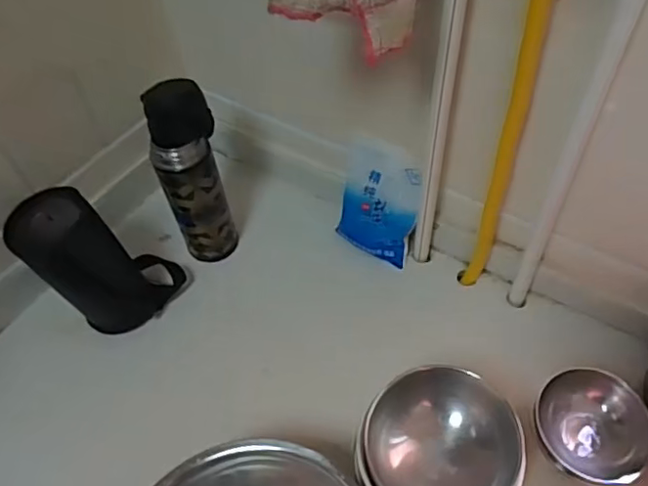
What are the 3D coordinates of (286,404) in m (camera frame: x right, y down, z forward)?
(-0.045, 0.205, 0.735)

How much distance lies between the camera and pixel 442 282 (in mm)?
745

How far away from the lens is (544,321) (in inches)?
27.36

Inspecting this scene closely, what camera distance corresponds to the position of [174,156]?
653 mm

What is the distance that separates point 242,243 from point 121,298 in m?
0.169

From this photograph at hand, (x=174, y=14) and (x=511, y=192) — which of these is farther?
(x=174, y=14)

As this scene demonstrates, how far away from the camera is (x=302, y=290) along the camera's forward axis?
2.522 feet

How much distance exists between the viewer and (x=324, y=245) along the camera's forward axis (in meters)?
0.778

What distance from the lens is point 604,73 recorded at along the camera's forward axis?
1.493 feet

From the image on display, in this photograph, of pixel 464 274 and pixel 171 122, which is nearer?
pixel 171 122

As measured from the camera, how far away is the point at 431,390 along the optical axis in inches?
20.07

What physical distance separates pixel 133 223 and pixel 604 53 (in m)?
0.629

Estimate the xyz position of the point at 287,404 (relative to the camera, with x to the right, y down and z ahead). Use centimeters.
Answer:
(-4.3, 20.5, 73.6)

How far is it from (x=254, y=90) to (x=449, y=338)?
1.577 ft

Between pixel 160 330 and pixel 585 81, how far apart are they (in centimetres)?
56.8

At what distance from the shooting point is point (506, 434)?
1.624ft

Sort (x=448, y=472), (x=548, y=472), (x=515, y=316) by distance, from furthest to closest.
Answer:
(x=515, y=316) > (x=548, y=472) > (x=448, y=472)

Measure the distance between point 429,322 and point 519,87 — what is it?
34.4 cm

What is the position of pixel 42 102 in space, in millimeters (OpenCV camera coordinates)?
(-336, -170, 734)

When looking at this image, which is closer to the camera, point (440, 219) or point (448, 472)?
point (448, 472)

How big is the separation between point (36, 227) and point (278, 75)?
1.400ft

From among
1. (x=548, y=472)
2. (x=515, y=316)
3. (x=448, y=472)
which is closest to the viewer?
(x=448, y=472)

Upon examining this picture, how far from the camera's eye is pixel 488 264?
728mm
